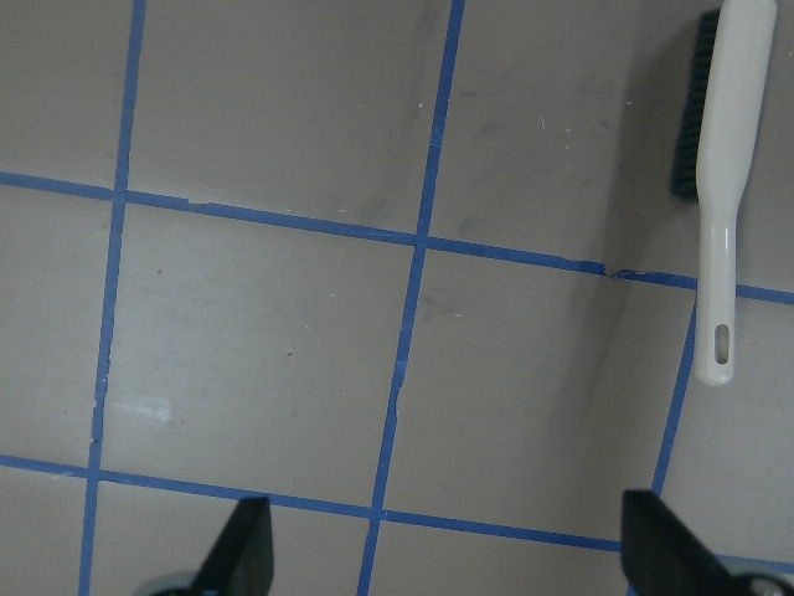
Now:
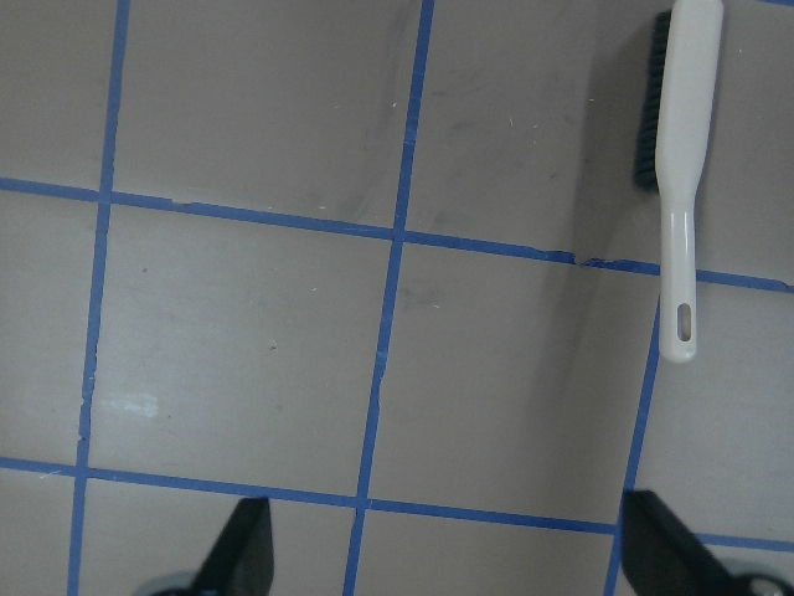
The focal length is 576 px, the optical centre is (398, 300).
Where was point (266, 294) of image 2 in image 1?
[283, 300]
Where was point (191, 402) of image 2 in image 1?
[205, 408]
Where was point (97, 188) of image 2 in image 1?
[111, 186]
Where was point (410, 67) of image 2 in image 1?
[438, 65]
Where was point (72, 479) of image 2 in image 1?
[84, 482]
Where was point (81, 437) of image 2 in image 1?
[93, 439]
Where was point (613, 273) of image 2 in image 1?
[645, 286]
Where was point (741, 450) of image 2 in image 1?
[772, 472]
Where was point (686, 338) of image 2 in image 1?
[723, 360]
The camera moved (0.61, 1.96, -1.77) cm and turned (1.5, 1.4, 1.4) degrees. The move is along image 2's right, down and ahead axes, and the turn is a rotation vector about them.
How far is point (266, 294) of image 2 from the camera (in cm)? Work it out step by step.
In image 1: (283, 300)
Lens distortion: small
Without the rotation = (283, 300) rotated by (-1.5, -1.4, -1.4) degrees = (268, 318)
Parallax in y = 318 − 294 = 24 px
Pixels from centre = 318 − 300 = 18 px
Depth = (focal length × move down − pixels from centre × move ahead) ÷ parallax = (576 × 1.96 − 18 × (-1.77)) ÷ 24 = (1128.96 − (-31.86)) ÷ 24 = 1160.82 ÷ 24 = 48.4 cm
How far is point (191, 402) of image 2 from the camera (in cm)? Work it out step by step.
In image 1: (205, 408)
Lens distortion: small
Without the rotation = (205, 408) rotated by (-1.5, -1.4, -1.4) degrees = (191, 430)
Parallax in y = 430 − 402 = 28 px
Pixels from centre = 430 − 300 = 130 px
Depth = (focal length × move down − pixels from centre × move ahead) ÷ parallax = (576 × 1.96 − 130 × (-1.77)) ÷ 28 = (1128.96 − (-230.1)) ÷ 28 = 1359.06 ÷ 28 = 48.5 cm
